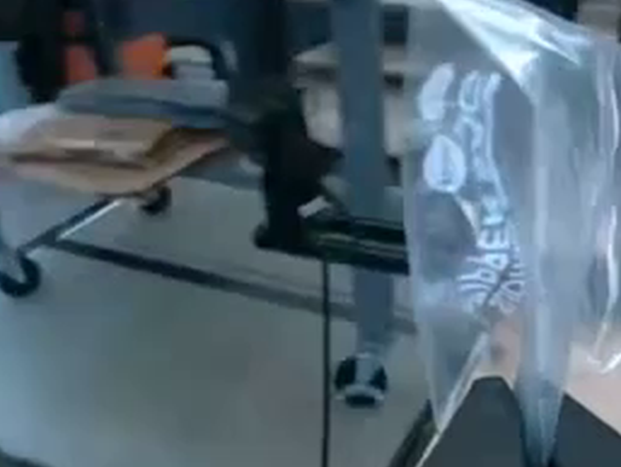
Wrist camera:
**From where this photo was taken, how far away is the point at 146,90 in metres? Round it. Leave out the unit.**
2.3

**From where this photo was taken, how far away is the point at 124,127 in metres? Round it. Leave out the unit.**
2.1

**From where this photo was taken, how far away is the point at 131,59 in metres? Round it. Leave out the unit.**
2.7

